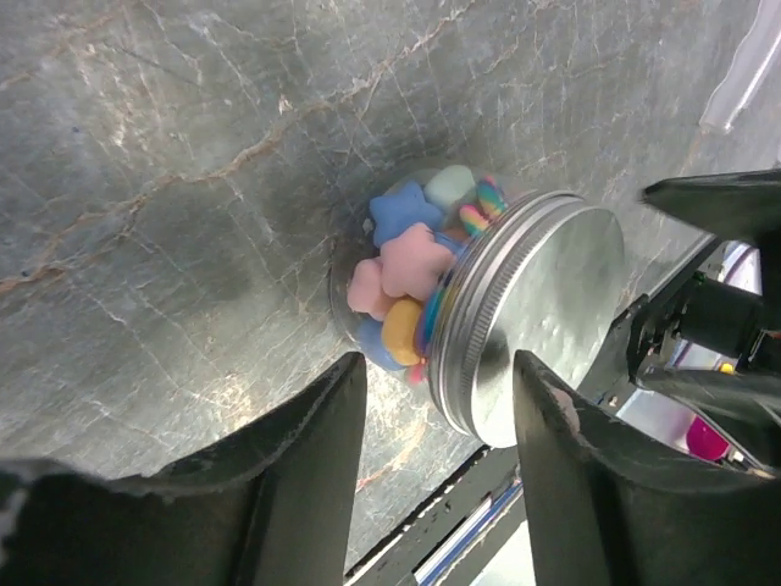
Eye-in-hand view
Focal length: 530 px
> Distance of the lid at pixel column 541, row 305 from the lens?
0.148 m
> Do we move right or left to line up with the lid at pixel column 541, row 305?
Right
